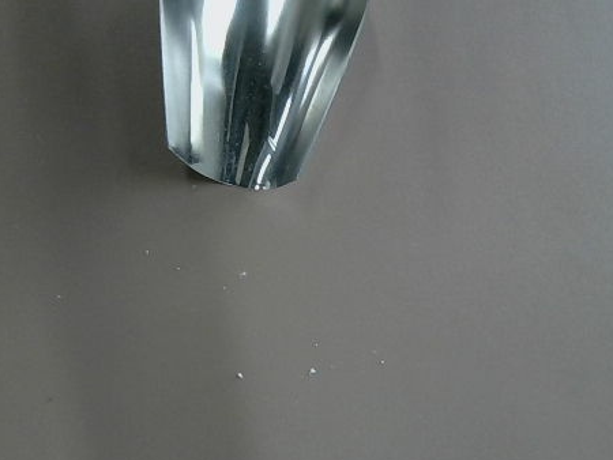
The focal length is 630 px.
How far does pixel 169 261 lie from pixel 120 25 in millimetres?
127

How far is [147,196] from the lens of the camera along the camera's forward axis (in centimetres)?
33.9

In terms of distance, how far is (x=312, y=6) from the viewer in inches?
12.09

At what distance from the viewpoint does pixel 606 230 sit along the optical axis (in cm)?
33.0

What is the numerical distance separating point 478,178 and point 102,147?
0.657 feet

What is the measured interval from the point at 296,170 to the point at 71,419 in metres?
0.185

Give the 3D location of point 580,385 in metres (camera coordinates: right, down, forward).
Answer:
(0.148, 0.084, 0.336)

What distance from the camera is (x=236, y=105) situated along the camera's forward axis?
0.316m

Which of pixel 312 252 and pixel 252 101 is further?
pixel 312 252

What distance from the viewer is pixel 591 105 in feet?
1.070

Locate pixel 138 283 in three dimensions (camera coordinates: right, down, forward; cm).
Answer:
(-9.1, 2.9, 34.2)

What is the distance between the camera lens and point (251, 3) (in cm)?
30.8

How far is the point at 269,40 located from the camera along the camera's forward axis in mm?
311

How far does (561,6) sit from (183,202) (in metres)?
0.223

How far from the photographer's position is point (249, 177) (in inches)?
12.83

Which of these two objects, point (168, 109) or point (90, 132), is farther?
point (90, 132)

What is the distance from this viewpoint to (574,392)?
1.103ft

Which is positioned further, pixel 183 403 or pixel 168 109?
pixel 183 403

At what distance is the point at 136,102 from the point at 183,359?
0.460ft

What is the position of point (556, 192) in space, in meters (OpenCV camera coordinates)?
(0.132, -0.020, 0.330)

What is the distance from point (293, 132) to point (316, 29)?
0.051 m
